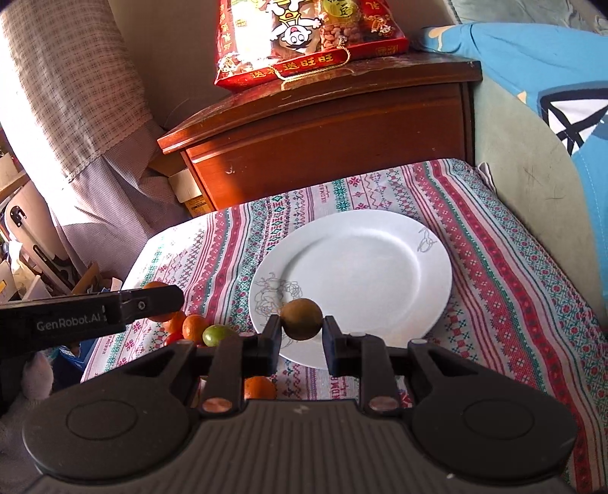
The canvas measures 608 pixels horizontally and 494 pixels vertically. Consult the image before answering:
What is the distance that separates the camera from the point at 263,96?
34.0 cm

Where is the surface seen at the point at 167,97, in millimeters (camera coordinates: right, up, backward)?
(-411, 492, -709)

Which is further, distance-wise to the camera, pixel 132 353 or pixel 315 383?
pixel 132 353

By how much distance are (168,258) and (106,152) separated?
315 mm

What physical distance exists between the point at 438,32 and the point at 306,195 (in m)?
0.40

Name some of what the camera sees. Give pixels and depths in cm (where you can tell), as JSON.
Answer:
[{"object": "small brown round fruit", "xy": [301, 317], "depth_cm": 13.3}, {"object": "white plate", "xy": [360, 266], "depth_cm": 29.1}, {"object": "green fruit", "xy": [217, 334]}]

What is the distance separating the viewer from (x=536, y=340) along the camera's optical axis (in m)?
0.16

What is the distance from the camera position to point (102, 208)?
0.53 m

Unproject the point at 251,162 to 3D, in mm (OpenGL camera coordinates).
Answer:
(-75, 144, -419)

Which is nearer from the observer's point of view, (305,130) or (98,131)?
(305,130)

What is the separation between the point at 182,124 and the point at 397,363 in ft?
1.56

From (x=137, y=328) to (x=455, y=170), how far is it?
0.51m

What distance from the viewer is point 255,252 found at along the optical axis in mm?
367

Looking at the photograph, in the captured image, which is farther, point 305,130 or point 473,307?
point 305,130

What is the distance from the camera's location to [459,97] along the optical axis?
12.19 inches

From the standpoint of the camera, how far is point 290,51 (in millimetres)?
450

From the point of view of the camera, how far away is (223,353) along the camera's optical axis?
0.08 m

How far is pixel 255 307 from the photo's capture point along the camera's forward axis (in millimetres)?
280
